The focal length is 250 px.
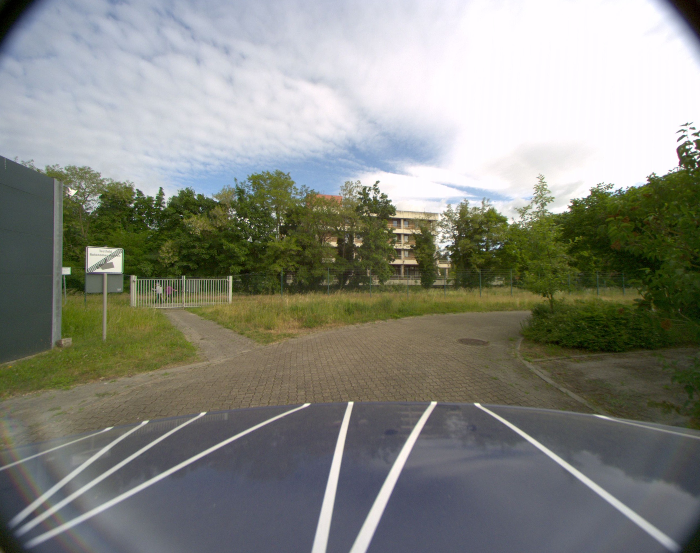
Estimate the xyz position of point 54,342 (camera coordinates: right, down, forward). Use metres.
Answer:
(-6.54, 1.39, 5.41)

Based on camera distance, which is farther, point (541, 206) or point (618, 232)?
point (541, 206)

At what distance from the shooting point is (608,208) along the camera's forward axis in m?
8.89

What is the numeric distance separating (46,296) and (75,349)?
148 cm

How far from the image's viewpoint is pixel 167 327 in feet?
28.7

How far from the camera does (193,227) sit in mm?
25036

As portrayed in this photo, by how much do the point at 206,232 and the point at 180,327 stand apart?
1981 cm

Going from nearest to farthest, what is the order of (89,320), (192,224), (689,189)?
(689,189) < (89,320) < (192,224)

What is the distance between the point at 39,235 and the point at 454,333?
1074cm

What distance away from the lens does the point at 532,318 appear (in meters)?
6.62

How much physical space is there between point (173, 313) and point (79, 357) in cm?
991

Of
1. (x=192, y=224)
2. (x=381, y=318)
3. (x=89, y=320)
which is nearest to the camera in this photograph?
(x=89, y=320)

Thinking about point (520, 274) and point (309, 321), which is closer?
point (520, 274)

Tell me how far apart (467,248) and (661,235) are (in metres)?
29.3

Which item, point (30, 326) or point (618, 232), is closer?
point (618, 232)

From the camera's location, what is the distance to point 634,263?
8.83 feet

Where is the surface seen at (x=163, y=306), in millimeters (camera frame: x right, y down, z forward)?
(-13688, 1967, 17872)

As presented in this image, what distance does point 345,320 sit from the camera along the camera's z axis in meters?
9.41

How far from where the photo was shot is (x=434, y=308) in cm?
1302

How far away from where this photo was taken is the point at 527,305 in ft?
49.9

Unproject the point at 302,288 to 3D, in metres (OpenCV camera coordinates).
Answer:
(-6.05, 1.12, 30.55)

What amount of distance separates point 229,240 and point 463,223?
94.6ft

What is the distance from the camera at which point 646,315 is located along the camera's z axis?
2.62m
